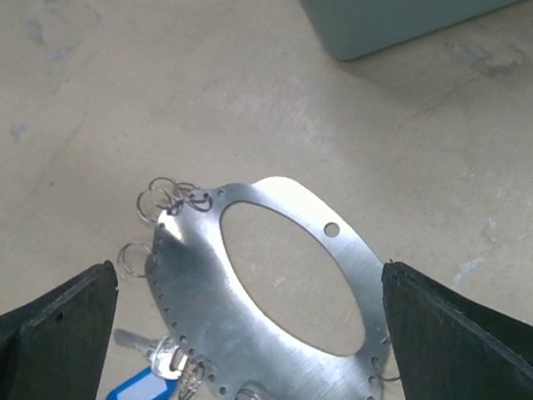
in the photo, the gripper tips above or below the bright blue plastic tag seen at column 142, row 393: above
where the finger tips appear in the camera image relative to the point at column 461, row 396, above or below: above
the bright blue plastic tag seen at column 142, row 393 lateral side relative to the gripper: left
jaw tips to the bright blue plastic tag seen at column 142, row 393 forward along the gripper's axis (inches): 1.3
